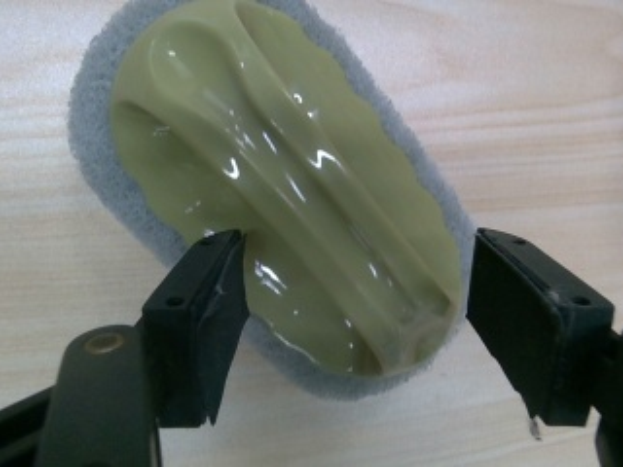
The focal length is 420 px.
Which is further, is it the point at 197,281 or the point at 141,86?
the point at 141,86

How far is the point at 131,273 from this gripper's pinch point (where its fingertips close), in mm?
74

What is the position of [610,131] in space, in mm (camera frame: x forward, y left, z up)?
(165, -119, 41)

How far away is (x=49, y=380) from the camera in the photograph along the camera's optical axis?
139mm

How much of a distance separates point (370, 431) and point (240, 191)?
12.8 centimetres

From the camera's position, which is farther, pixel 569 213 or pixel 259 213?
pixel 569 213

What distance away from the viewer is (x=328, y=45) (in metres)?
0.137

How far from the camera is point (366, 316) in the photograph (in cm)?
10.6

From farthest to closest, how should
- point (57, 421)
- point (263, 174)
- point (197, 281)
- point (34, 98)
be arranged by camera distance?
point (34, 98) > point (263, 174) > point (197, 281) > point (57, 421)

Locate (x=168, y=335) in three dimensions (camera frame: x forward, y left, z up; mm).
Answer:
(68, 23, -16)

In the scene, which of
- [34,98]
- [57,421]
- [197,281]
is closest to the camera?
[57,421]

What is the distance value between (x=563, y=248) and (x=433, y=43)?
9.8 cm

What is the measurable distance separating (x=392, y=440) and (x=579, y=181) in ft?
0.424

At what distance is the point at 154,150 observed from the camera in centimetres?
10.6

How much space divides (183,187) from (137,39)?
0.037 m

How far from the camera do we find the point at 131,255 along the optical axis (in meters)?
0.136

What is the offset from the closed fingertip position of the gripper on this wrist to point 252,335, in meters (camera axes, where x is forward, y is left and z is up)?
(0.037, 0.032, -0.029)

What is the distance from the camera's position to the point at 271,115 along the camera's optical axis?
0.315 feet

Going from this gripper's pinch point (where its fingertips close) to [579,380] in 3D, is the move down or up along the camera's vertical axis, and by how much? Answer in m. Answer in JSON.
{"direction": "down", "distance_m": 0.018}

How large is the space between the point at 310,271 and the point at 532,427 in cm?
15.8

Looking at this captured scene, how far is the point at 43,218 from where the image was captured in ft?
0.423

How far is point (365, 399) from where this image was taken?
0.166 meters

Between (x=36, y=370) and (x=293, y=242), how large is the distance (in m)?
0.109

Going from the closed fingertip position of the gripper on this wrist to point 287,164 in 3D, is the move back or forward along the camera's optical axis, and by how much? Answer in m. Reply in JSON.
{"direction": "back", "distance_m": 0.019}

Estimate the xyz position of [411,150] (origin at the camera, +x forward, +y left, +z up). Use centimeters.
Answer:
(14.9, -3.6, 2.9)

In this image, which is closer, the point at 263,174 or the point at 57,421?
the point at 57,421

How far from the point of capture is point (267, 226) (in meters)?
0.089
